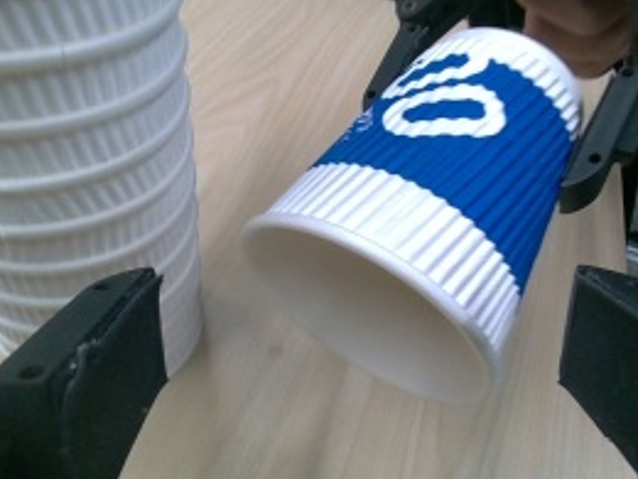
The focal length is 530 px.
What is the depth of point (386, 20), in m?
0.462
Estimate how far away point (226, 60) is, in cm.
38.1
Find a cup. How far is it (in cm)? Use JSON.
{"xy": [393, 244], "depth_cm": 11.3}
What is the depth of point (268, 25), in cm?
42.5
